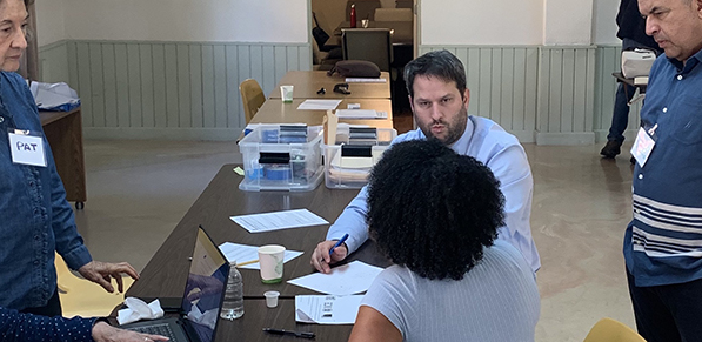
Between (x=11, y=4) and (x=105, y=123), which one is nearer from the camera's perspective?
(x=11, y=4)

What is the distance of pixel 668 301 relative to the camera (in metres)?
2.46

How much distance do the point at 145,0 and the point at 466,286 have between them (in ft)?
22.8

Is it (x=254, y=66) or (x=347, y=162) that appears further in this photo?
(x=254, y=66)

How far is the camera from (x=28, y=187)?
233 cm

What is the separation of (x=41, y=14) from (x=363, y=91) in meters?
3.28

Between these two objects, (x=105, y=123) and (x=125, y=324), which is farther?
(x=105, y=123)

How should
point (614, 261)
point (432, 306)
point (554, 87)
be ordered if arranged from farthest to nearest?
1. point (554, 87)
2. point (614, 261)
3. point (432, 306)

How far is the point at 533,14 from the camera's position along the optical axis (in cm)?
788

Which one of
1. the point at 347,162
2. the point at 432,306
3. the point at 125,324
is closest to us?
the point at 432,306

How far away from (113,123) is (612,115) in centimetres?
469

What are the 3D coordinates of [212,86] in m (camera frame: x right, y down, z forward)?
(-1.31, -0.80, 8.19)

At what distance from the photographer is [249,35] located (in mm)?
8085

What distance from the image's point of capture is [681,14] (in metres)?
2.29

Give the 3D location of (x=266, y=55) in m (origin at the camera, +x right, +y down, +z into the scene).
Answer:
(-0.79, -1.08, 8.09)

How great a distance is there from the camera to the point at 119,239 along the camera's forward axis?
527 cm

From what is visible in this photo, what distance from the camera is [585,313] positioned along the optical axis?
4.15m

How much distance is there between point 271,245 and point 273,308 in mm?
504

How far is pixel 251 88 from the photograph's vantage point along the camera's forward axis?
20.0ft

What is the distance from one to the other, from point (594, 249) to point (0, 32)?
3764 mm

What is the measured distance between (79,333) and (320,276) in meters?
0.73

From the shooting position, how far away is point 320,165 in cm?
379

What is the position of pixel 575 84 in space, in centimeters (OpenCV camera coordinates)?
(204, -79, 787)
